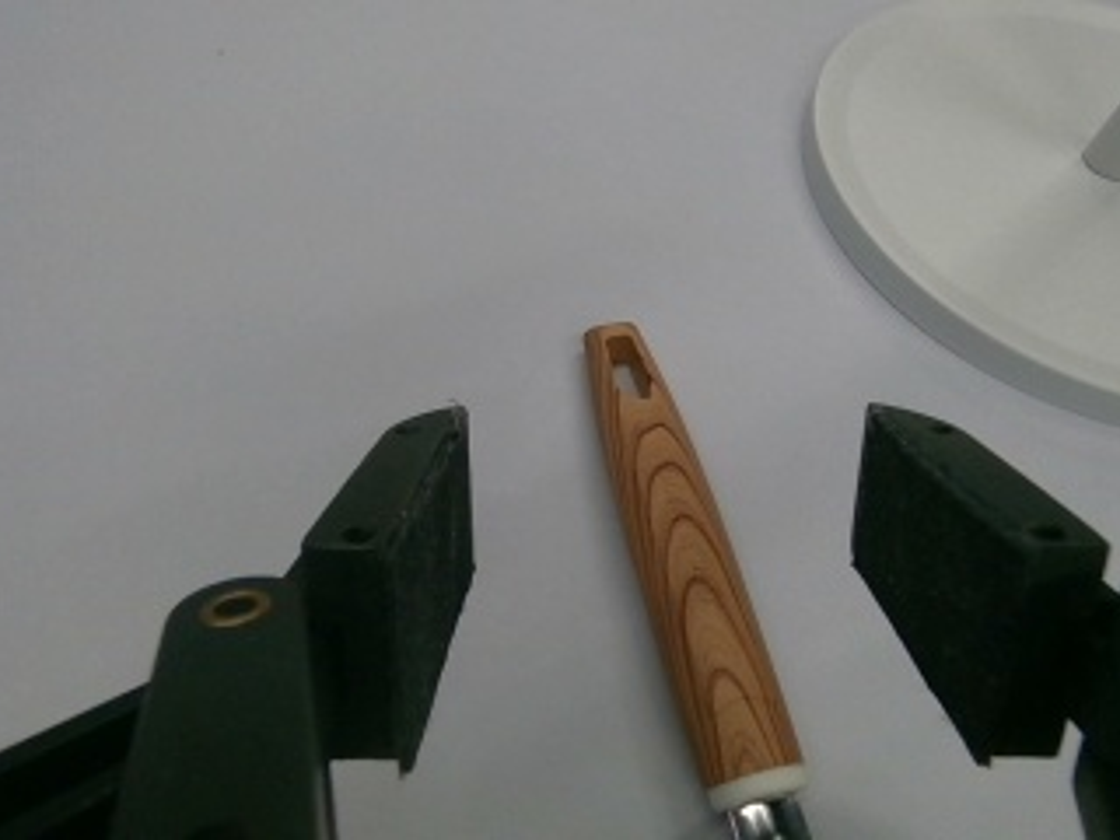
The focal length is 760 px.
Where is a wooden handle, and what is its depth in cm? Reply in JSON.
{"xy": [733, 715], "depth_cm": 14.8}
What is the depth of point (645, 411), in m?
0.187
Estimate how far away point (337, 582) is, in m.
0.070
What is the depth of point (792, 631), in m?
0.177
